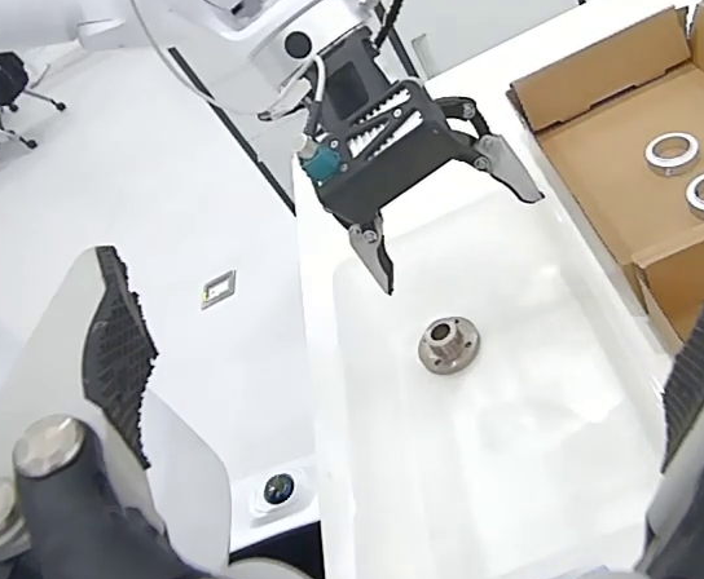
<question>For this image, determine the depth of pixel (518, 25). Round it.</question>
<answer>44in from the camera.</answer>
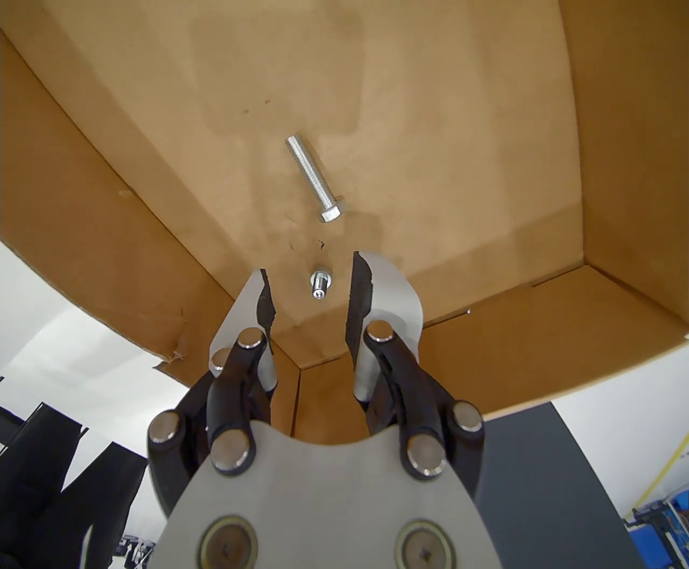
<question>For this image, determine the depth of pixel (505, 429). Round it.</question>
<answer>26in from the camera.</answer>
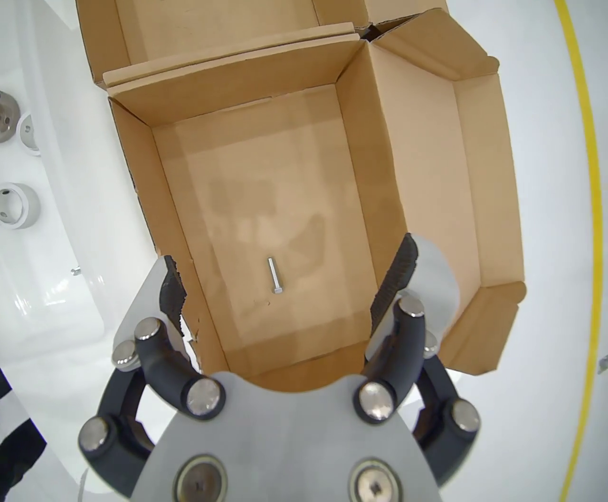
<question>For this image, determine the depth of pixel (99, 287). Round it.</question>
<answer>10in from the camera.</answer>
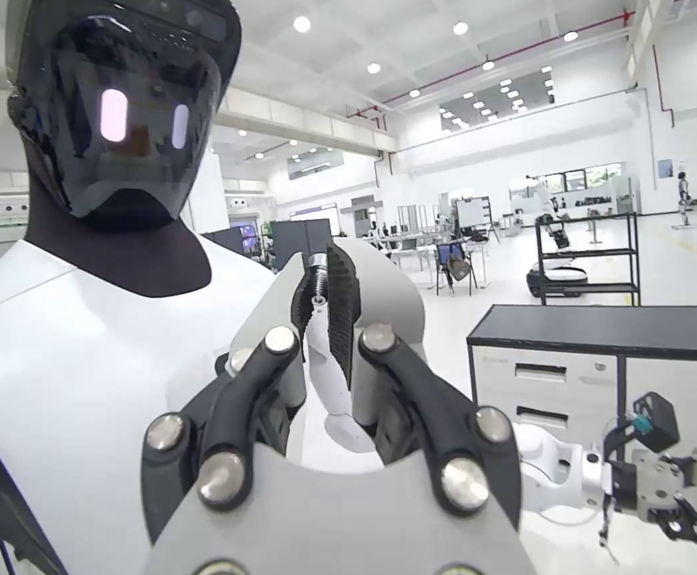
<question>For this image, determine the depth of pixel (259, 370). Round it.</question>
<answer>3in from the camera.</answer>
